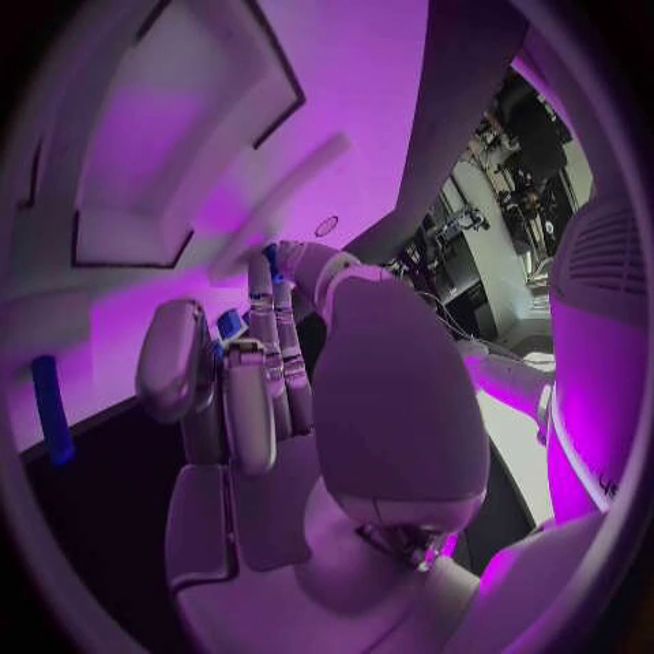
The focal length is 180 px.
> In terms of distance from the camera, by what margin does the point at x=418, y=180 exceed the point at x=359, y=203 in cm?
2.4
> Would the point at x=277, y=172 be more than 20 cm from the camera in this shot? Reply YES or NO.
NO
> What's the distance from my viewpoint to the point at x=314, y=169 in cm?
8.5
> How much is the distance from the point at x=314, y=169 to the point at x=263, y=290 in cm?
6.6
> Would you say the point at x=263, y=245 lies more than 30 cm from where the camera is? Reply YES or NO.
NO
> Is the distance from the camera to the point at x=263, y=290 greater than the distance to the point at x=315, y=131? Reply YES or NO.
YES
